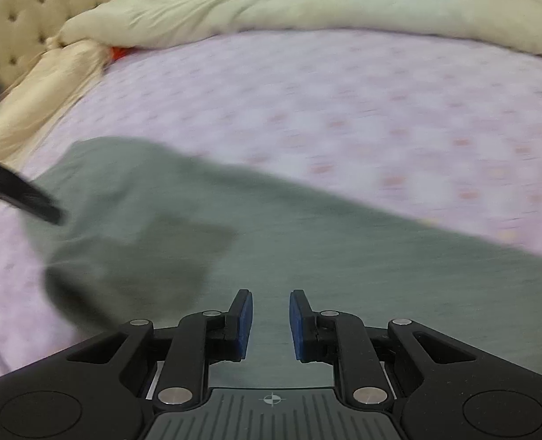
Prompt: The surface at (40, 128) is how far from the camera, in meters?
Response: Estimated at 0.594 meters.

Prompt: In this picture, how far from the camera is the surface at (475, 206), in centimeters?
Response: It's 25.6 centimeters away.

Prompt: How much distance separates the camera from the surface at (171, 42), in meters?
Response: Somewhere near 0.719 meters.

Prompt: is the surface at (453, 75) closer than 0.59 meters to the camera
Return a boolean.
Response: true

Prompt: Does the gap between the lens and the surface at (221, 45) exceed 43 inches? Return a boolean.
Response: false

